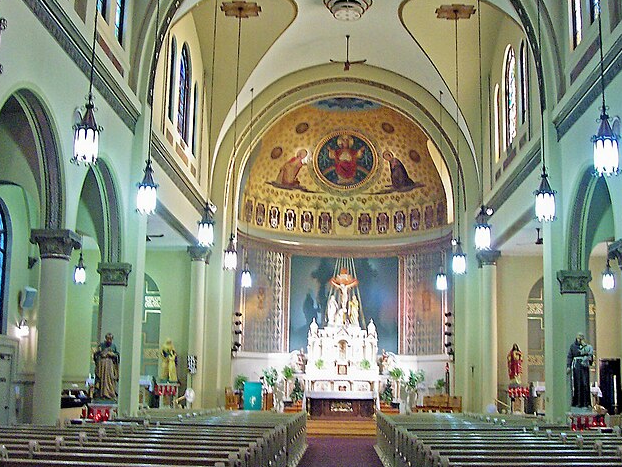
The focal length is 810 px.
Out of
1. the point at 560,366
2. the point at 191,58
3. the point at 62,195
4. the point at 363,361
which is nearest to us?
the point at 62,195

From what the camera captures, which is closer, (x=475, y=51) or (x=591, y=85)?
(x=591, y=85)

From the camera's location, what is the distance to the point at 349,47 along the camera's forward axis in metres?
25.4

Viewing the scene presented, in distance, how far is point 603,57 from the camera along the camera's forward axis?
1389cm

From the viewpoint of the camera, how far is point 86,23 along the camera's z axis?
1414 centimetres

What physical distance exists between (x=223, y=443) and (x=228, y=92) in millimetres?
17219

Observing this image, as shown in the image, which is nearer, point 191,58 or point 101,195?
point 101,195

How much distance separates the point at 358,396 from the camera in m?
28.9

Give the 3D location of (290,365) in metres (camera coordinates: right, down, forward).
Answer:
(-0.78, 5.03, 30.97)

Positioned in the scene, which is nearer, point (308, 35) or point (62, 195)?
point (62, 195)

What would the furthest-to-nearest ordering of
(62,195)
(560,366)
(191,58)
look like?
(191,58) > (560,366) > (62,195)

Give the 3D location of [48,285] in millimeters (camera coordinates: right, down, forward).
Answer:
(-4445, 883, 13924)

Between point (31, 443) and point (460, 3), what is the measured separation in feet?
56.8

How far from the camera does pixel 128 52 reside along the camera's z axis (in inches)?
672

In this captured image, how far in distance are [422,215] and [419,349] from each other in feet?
17.1

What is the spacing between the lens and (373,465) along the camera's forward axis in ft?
50.7

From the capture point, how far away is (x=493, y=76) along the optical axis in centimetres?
2378

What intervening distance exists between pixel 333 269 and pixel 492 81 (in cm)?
1143

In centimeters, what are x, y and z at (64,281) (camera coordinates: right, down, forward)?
(-422, 82, 1408)

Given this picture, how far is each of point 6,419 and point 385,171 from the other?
736 inches

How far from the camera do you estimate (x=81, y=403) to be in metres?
20.1

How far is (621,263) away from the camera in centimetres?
1344

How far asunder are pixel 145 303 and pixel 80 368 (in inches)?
169
